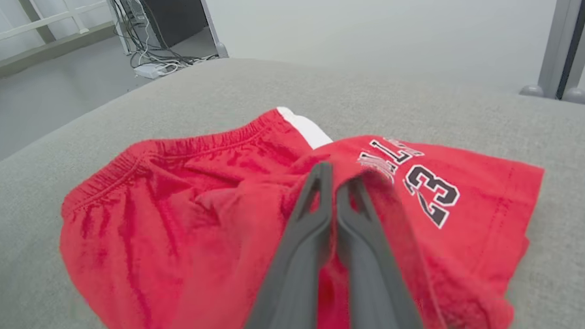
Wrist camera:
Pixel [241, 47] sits 43.4 in from the camera.
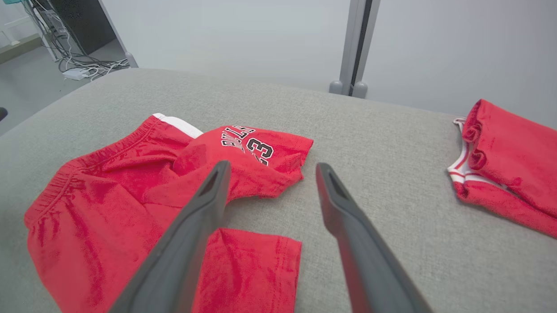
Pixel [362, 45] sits 23.2 in from the camera.
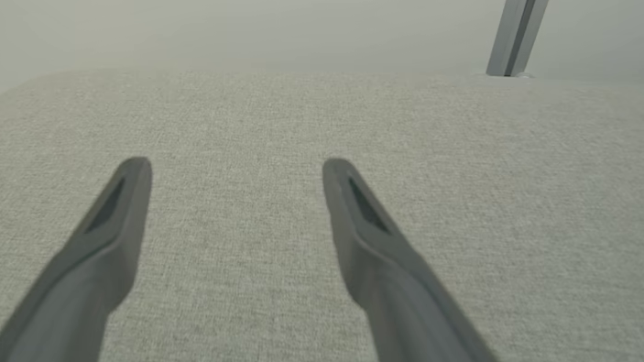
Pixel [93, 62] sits 30.9 in from the camera.
